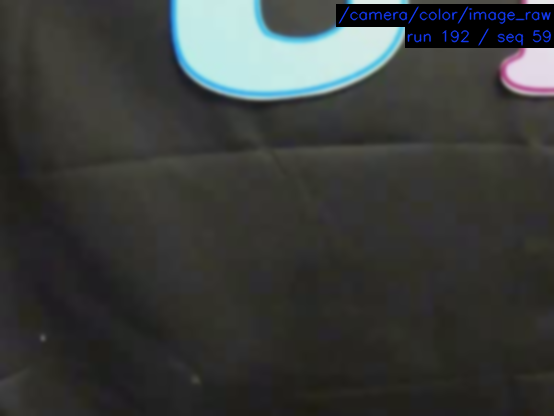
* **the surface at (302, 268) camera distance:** 23 inches
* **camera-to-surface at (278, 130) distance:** 22 inches
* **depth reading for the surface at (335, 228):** 23 inches
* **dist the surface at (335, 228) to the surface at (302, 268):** 3 inches
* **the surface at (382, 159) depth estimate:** 22 inches
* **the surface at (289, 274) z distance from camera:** 23 inches
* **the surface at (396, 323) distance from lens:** 23 inches
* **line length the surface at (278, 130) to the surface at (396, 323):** 13 inches
